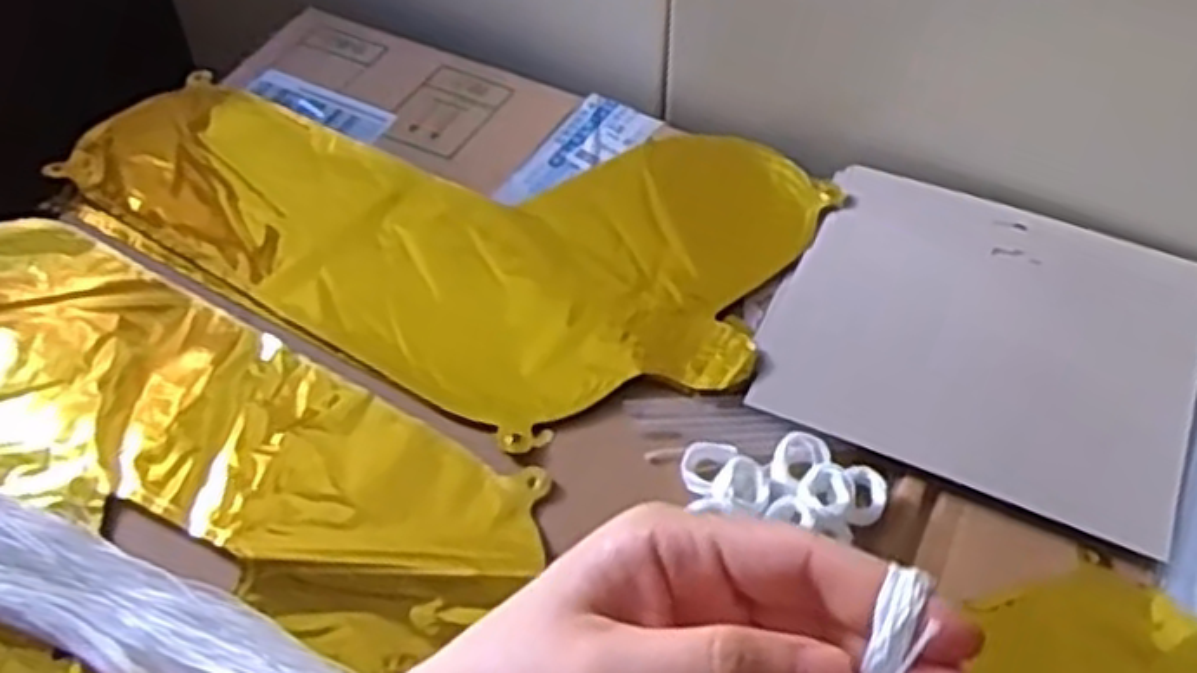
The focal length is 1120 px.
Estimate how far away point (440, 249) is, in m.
0.624
